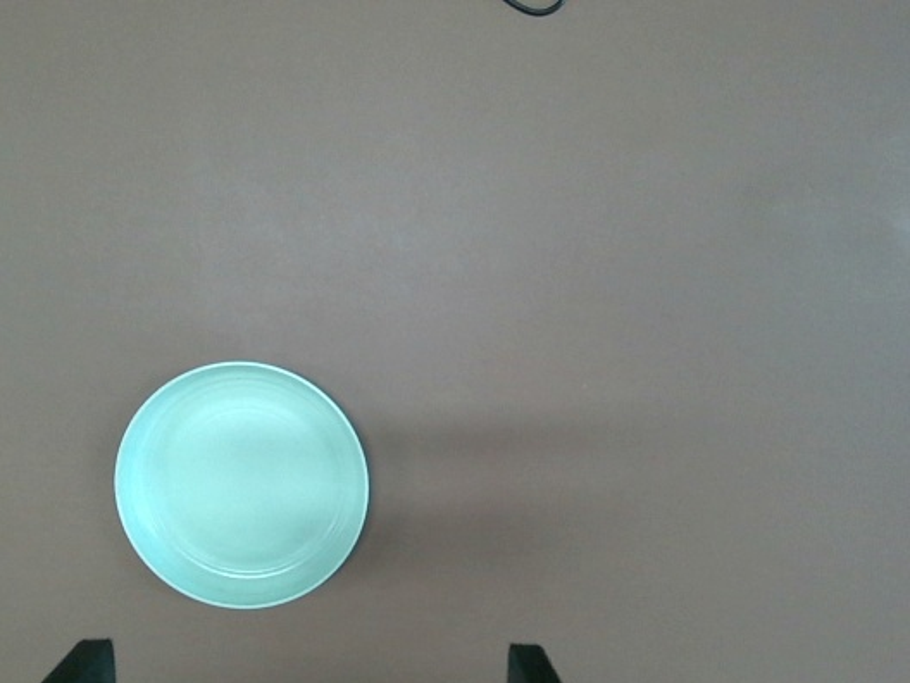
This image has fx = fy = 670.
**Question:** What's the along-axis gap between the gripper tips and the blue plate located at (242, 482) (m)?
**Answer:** approximately 0.378 metres

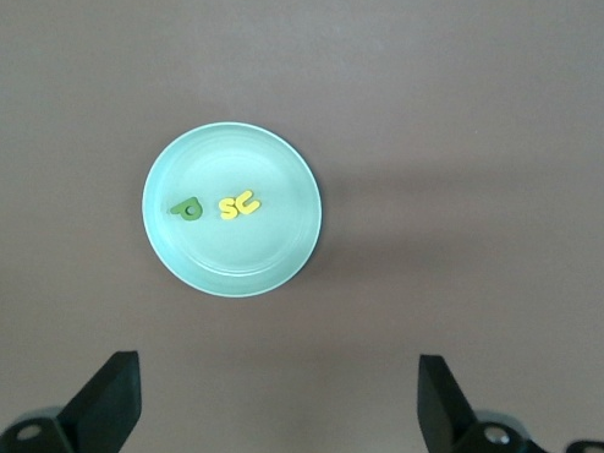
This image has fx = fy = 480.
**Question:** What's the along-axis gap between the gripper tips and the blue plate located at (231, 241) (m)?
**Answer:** approximately 0.385 metres

